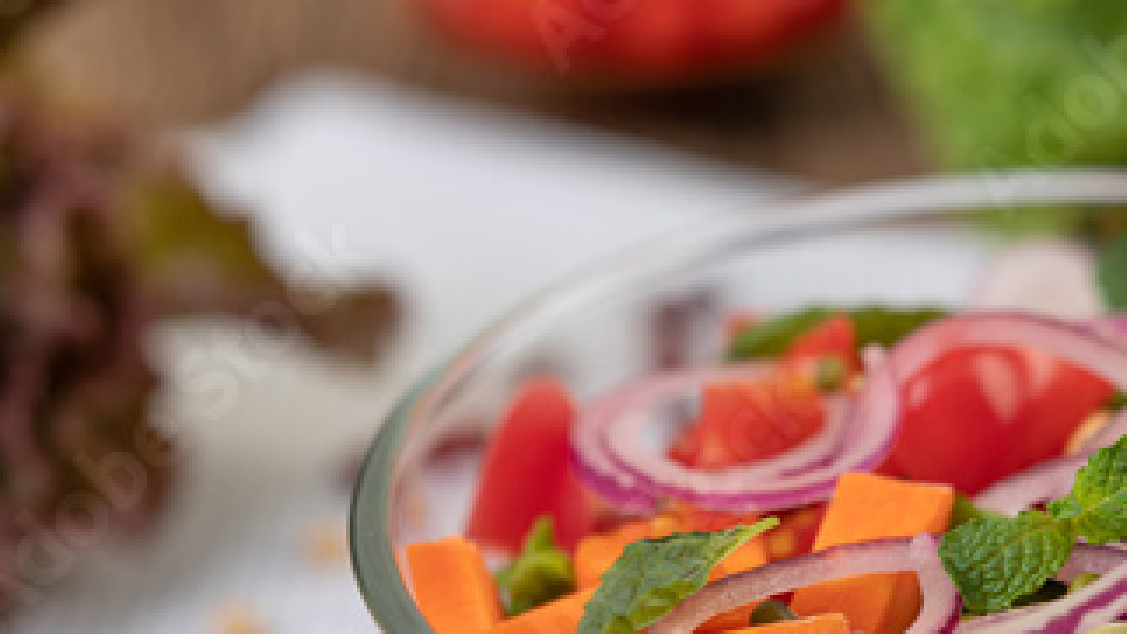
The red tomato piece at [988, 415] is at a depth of 36.5 cm.
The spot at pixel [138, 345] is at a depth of 49.3 cm.
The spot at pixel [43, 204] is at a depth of 47.6 cm.
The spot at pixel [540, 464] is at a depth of 37.9 cm.
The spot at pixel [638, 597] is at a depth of 31.2 cm.
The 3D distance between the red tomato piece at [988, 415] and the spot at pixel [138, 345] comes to 18.6 cm.
